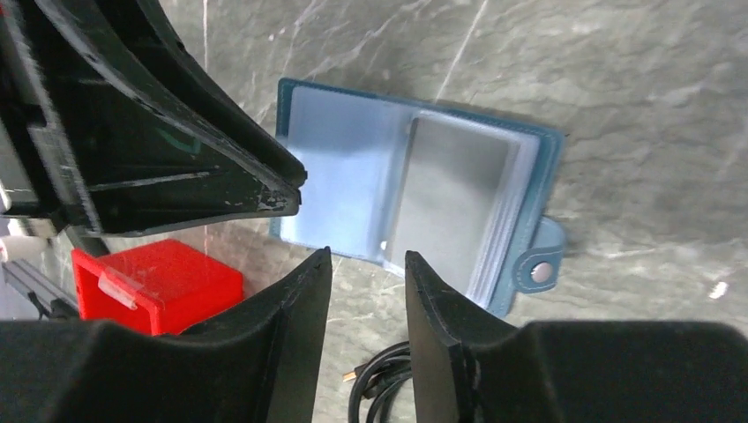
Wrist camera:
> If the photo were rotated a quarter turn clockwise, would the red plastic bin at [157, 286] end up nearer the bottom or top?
Top.
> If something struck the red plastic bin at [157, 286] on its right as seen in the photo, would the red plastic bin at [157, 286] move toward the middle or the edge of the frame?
The edge.
